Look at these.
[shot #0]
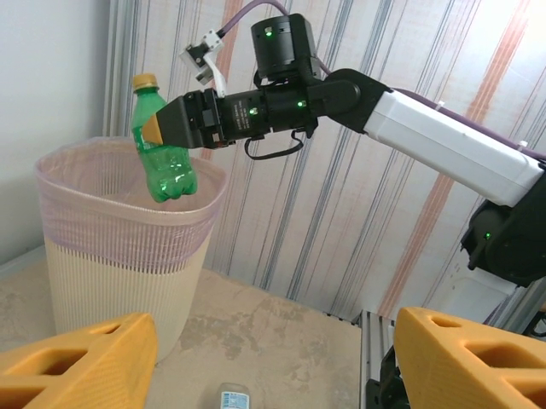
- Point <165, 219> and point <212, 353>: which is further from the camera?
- point <212, 353>
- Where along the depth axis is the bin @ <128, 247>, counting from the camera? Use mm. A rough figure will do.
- around 424mm
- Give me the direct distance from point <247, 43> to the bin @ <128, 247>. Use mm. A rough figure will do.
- around 503mm
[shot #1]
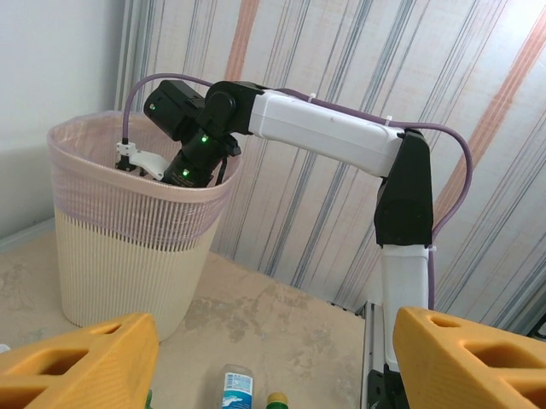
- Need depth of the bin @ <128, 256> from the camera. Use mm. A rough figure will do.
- around 445mm
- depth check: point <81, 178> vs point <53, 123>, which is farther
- point <53, 123>
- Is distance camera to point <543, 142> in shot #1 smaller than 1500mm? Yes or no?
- yes
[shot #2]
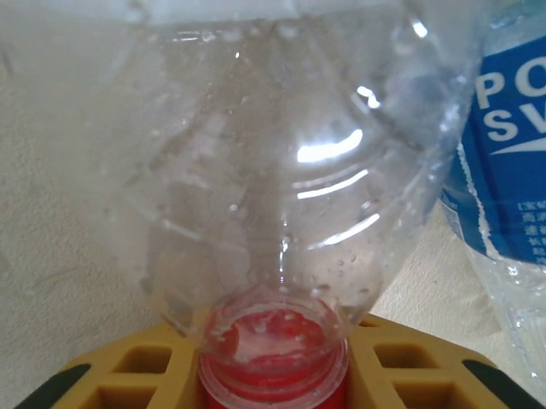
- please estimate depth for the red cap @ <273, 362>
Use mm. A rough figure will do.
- around 63mm
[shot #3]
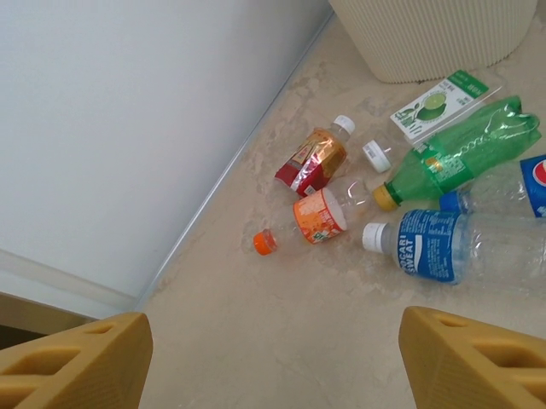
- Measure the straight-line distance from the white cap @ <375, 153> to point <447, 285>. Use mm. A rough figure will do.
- around 164mm
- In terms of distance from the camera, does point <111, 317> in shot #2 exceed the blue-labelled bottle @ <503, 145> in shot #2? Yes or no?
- yes
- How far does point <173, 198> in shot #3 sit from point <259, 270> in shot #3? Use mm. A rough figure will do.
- around 301mm
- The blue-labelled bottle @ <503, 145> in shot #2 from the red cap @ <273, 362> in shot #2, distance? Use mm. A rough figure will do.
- around 58mm
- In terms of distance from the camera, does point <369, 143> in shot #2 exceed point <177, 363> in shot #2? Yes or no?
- yes
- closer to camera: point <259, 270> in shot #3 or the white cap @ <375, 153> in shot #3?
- the white cap @ <375, 153> in shot #3
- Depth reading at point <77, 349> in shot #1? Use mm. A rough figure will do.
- around 71mm
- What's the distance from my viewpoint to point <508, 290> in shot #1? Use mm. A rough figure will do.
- around 716mm
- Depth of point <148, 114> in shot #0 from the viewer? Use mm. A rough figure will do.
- around 414mm
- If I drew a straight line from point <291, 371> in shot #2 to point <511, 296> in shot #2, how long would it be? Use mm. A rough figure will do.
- around 97mm
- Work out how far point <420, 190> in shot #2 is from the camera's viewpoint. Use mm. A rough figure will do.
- around 102mm
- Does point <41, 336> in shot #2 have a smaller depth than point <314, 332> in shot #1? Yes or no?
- yes
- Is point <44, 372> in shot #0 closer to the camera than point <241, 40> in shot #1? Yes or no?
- yes
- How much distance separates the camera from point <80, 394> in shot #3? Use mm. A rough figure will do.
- around 63mm
